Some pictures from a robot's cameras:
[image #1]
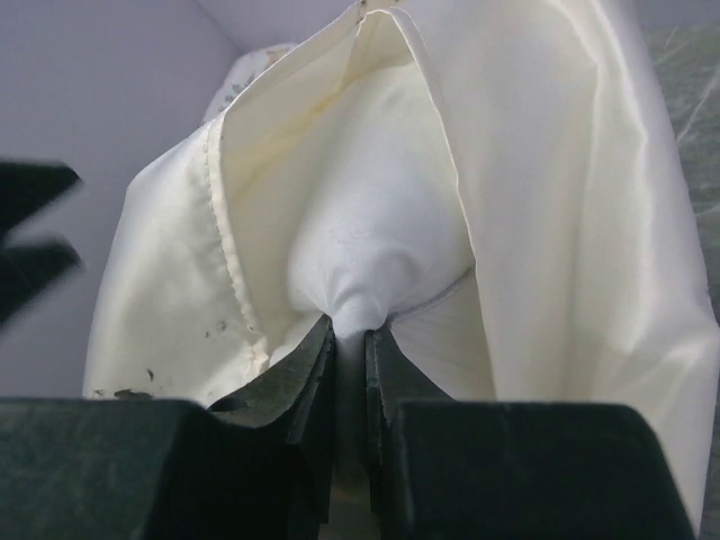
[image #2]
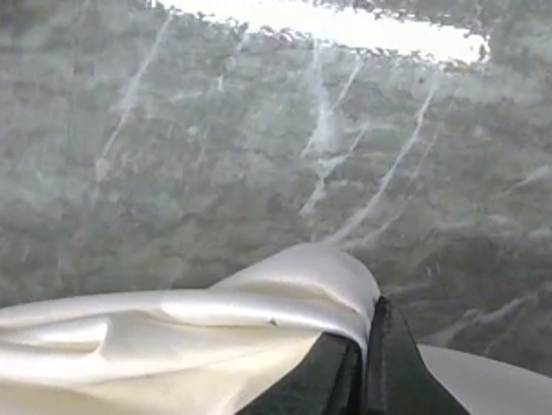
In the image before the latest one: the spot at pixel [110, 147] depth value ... 71.9 cm
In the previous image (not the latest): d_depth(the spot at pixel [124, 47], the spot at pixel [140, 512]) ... 68.3 cm
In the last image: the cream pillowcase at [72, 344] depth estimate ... 21.3 cm
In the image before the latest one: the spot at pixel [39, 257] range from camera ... 16.0 cm
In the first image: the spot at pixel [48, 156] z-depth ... 65.1 cm
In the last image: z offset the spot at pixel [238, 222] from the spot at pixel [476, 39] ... 3.9 cm
